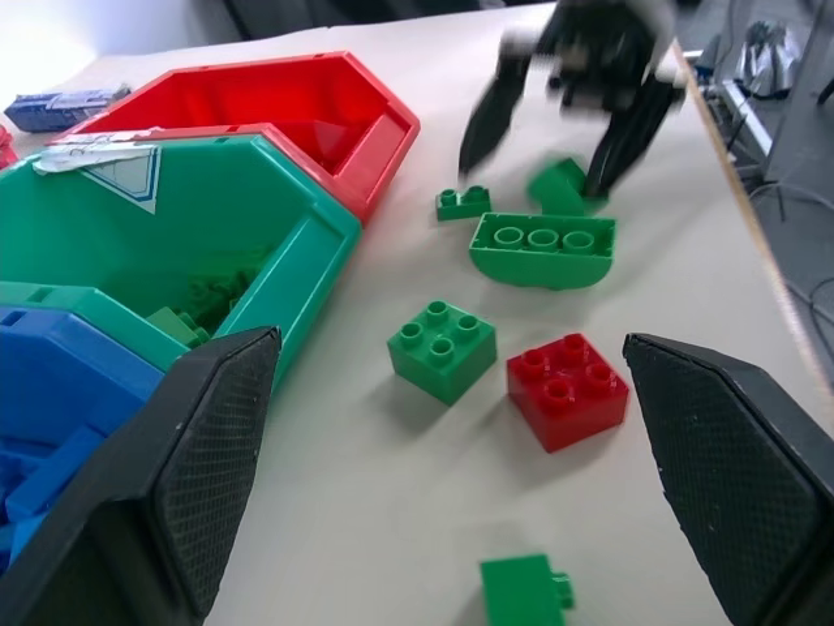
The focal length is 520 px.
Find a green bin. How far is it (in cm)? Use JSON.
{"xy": [313, 240], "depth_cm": 23.4}
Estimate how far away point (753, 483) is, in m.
0.065
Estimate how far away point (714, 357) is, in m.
0.080
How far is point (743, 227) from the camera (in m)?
0.255
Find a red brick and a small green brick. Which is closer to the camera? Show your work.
Red brick: pixel (568, 390), depth ≈ 17.5 cm
Small green brick: pixel (525, 588), depth ≈ 13.8 cm
Comparison: 13.8 < 17.5
Closer to the camera: small green brick
